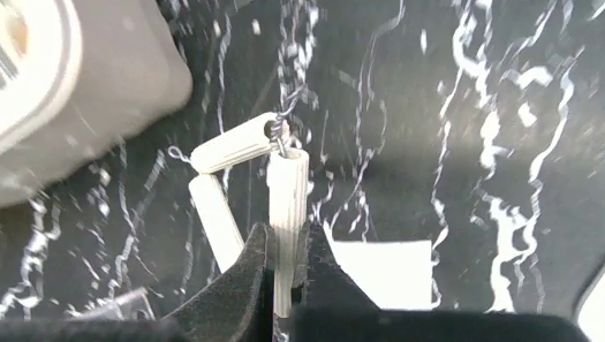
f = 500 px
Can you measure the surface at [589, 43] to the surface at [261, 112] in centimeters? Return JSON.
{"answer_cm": 18.7}
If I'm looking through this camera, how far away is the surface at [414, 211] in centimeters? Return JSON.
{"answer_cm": 28.5}
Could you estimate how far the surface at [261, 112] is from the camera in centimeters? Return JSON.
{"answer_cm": 31.2}
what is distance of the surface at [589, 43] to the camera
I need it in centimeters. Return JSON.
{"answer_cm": 25.6}
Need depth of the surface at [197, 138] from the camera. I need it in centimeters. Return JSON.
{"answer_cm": 32.6}
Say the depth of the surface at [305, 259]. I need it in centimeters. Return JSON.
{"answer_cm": 11.1}
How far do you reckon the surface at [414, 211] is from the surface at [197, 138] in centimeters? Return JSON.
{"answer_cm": 14.5}
